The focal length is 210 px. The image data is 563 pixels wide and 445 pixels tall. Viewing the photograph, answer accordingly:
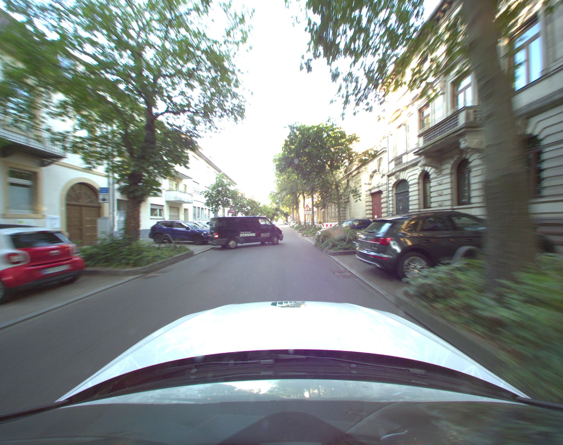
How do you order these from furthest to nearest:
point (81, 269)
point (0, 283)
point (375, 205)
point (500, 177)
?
point (375, 205) > point (81, 269) > point (0, 283) > point (500, 177)

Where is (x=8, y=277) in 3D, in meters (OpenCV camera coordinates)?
(-5.48, 1.10, 4.17)

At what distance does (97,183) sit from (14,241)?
10442mm

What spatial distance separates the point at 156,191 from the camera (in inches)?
332

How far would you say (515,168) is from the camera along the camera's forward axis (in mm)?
2788

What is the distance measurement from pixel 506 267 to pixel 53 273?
8.51 meters

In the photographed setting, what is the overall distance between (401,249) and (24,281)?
26.8ft

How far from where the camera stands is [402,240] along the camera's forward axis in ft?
16.4

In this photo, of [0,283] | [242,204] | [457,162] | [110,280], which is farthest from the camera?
[242,204]

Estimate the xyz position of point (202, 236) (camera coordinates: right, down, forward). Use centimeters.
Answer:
(-561, 105, 1430)

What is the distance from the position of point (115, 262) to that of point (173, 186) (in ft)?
55.7

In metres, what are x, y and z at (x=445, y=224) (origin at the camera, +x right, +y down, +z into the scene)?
(3.91, 0.07, 5.16)

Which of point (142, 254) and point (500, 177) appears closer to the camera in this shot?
point (500, 177)

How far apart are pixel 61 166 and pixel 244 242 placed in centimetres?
1006

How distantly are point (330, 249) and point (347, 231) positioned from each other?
1650mm

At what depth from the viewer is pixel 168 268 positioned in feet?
25.9

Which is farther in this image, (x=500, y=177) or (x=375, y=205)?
(x=375, y=205)

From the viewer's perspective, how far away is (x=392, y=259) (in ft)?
16.3

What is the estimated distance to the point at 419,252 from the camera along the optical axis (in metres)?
5.22

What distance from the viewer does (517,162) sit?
111 inches

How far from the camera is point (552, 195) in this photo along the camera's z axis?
671 cm

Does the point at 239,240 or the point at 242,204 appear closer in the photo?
the point at 239,240

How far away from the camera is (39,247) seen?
15.6ft
